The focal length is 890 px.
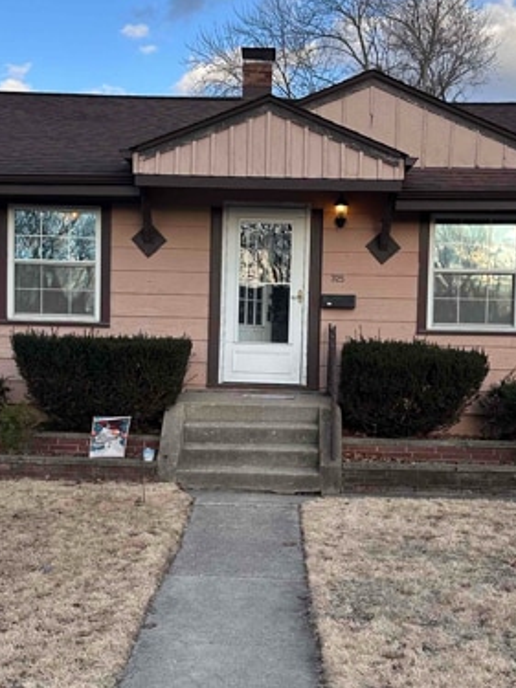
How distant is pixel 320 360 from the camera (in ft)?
34.6

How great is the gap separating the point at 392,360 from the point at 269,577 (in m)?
3.77

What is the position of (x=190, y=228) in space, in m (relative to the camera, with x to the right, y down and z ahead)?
(-0.80, -1.35, 10.57)

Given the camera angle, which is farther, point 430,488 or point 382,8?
point 382,8

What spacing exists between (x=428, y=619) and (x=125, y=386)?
15.8ft

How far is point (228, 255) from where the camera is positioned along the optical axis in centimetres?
1061

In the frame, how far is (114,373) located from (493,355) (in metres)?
4.41

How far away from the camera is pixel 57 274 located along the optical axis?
10594mm

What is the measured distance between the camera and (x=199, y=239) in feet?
34.7

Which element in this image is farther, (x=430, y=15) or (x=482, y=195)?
(x=430, y=15)

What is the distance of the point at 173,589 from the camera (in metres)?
5.38

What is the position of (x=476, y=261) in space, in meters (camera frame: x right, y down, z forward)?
(2.56, -0.96, 10.54)

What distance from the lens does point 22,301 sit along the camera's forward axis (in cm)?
1061

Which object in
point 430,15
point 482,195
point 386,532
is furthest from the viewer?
point 430,15

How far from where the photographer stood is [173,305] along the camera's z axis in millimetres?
10588

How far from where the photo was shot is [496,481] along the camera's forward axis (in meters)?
8.18

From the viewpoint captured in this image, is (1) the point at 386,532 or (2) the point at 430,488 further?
(2) the point at 430,488

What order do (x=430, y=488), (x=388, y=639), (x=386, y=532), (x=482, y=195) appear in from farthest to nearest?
(x=482, y=195) > (x=430, y=488) > (x=386, y=532) > (x=388, y=639)

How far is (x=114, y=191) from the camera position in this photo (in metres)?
10.1

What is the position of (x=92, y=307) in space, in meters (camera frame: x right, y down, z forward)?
(-1.96, -0.43, 10.60)

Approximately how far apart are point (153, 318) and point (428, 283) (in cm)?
327

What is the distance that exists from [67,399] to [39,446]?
58 centimetres

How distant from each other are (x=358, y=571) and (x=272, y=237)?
18.6ft
